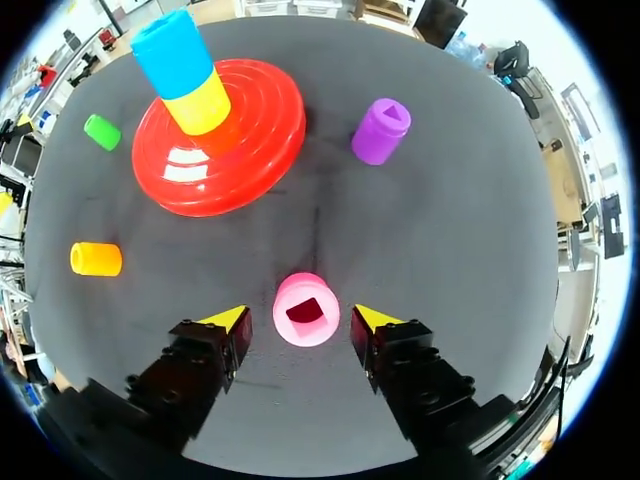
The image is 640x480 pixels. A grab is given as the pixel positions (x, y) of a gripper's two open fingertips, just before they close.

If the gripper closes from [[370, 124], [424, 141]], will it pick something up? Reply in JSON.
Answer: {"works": false, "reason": "finger_hits_object"}

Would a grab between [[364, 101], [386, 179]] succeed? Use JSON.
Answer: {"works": true}

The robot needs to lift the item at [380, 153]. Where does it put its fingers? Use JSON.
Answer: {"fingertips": [[348, 119], [404, 155]]}

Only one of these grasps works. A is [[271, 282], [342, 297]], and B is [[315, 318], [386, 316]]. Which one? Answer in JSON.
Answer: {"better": "A", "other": "finger_hits_object"}

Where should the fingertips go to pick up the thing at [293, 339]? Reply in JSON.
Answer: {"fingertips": [[261, 310], [347, 296]]}

